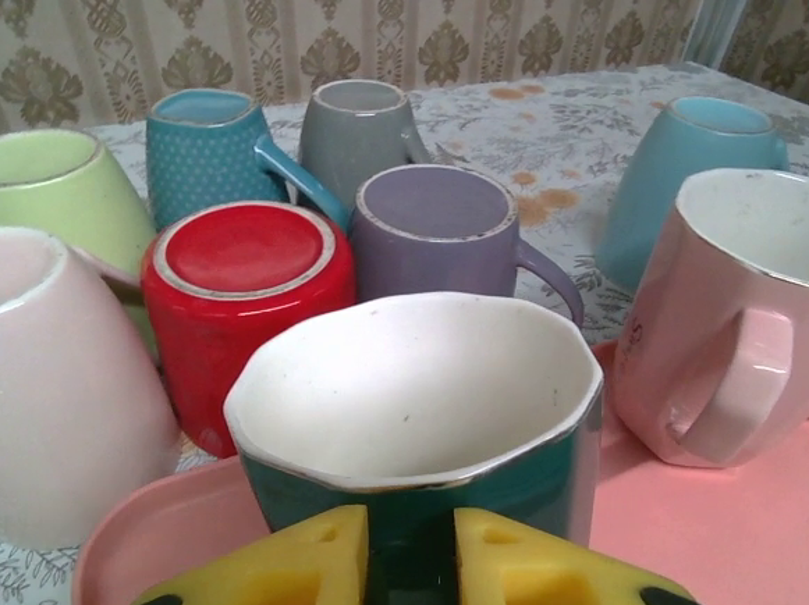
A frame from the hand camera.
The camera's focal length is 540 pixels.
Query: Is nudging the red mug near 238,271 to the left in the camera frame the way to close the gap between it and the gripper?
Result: No
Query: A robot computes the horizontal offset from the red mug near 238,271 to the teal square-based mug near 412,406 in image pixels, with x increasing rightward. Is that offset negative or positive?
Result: Positive
